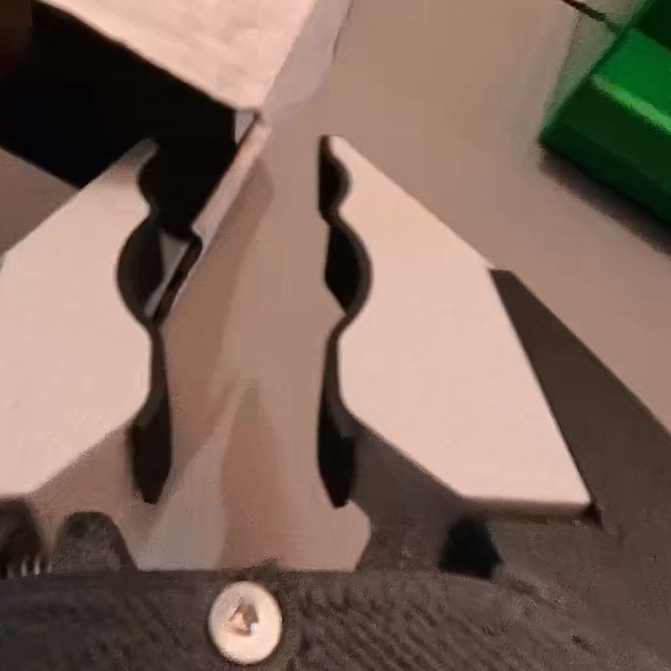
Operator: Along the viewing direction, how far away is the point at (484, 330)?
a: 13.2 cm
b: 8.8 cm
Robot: b
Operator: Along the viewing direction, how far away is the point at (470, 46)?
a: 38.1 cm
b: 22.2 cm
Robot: a
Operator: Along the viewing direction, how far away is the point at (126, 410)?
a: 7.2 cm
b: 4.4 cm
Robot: a
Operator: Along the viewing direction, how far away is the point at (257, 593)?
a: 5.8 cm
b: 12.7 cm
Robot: a
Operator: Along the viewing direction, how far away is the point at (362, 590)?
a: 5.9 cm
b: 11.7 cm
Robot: a
